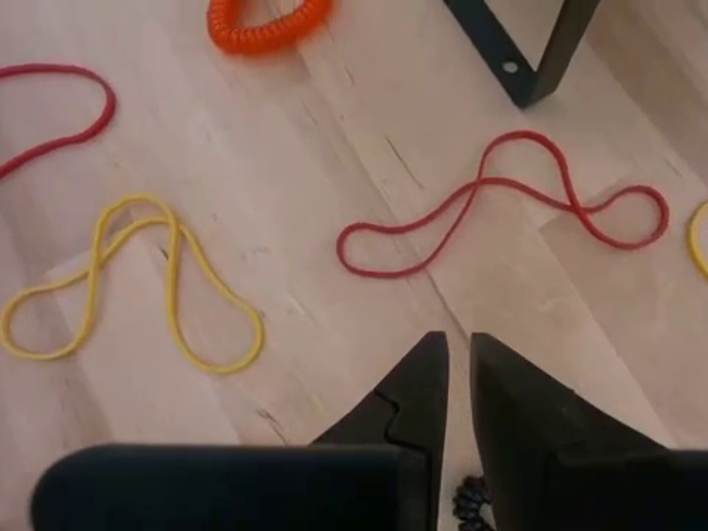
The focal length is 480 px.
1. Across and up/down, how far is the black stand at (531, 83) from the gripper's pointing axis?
right 0.032 meters, up 0.058 meters
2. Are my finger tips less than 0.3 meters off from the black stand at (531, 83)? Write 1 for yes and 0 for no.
1
